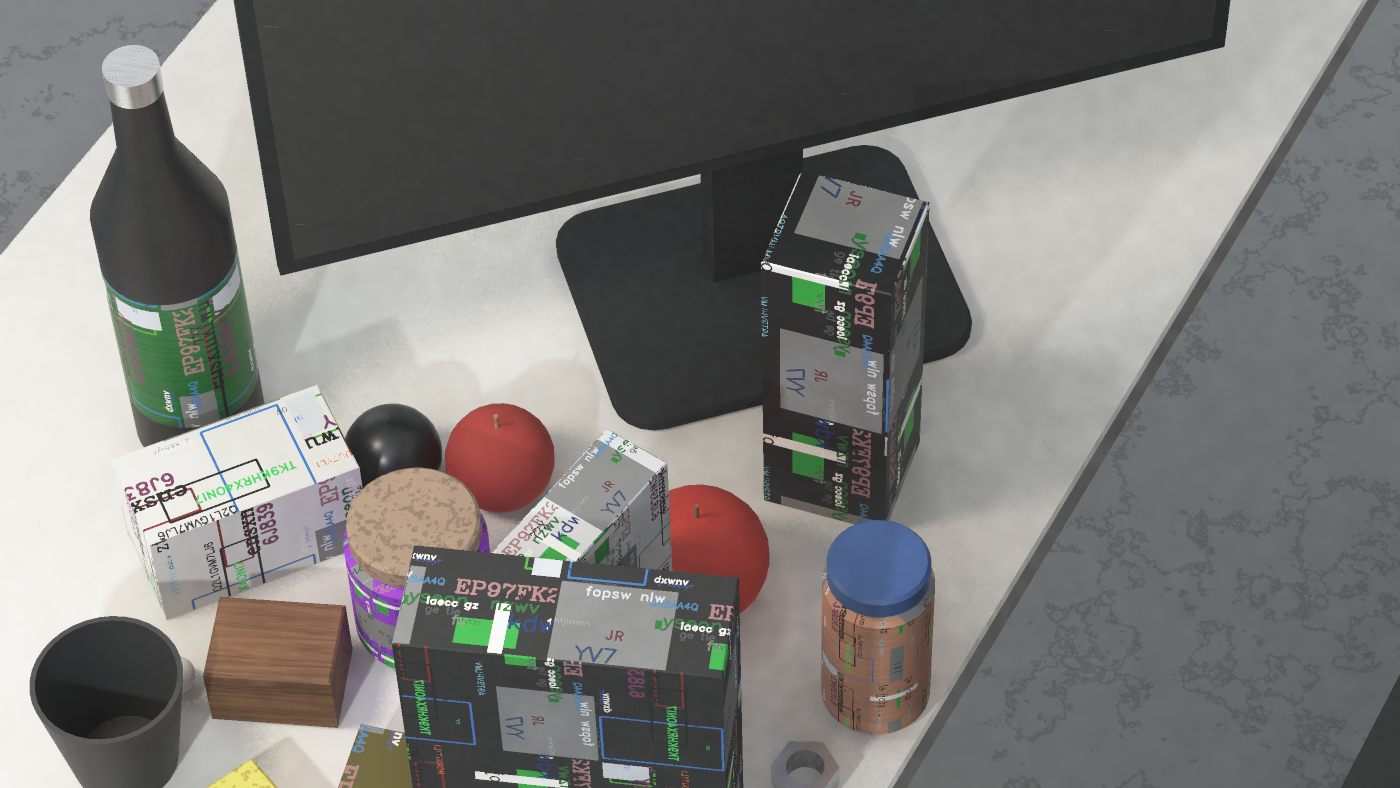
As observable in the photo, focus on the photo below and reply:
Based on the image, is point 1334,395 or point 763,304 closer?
point 763,304

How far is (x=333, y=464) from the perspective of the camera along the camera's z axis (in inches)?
84.44

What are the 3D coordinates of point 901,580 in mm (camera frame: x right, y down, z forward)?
(105, 97, 2023)

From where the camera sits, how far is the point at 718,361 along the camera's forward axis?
226.5 cm

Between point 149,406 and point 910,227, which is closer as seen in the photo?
point 910,227

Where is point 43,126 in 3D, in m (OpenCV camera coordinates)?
(-0.558, -0.227, 3.288)

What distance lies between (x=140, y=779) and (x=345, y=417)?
0.281 metres

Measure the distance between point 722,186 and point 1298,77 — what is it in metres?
0.406

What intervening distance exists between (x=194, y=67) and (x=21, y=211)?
0.837m

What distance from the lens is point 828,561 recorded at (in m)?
2.032

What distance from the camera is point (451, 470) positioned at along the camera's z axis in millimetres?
2187

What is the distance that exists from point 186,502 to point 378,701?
6.00 inches

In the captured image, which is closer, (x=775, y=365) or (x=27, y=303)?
(x=775, y=365)

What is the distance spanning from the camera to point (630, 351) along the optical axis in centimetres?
227.1

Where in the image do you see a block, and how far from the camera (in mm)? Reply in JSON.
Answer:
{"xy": [278, 662], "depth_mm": 2098}

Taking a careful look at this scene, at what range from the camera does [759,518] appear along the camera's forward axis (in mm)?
2207

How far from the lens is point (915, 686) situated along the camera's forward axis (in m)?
2.085

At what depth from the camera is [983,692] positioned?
2.914m

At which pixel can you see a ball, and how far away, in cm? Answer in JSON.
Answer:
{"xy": [393, 441], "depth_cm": 217.8}
